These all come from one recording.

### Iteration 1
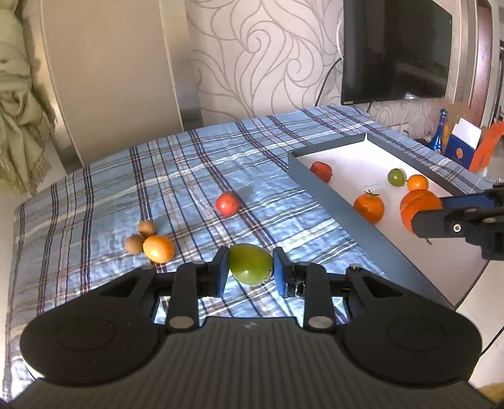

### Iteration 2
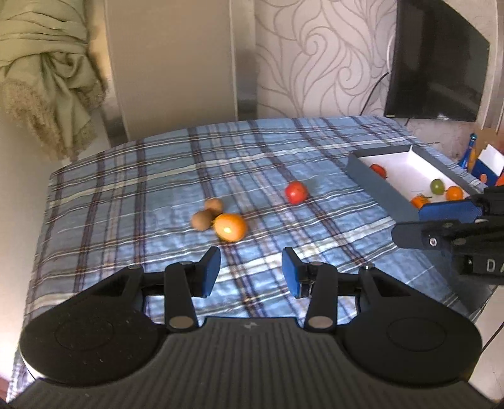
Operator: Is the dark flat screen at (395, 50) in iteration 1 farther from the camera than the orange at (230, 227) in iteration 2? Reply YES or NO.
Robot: YES.
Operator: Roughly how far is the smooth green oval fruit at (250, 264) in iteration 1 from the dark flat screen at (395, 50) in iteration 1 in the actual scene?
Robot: 95.1 cm.
